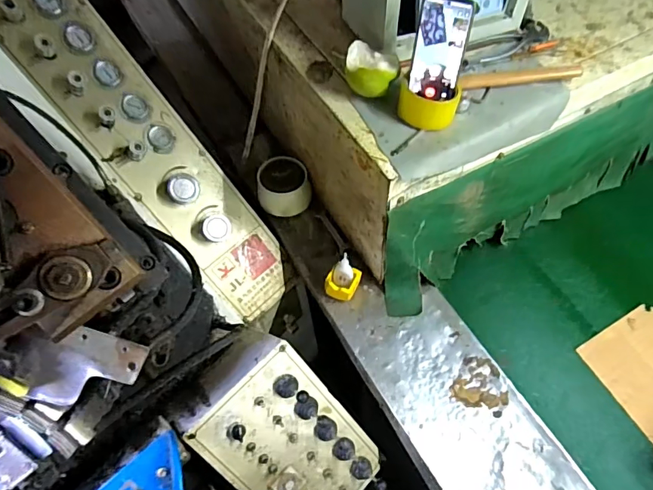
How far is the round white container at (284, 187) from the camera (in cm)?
106.0
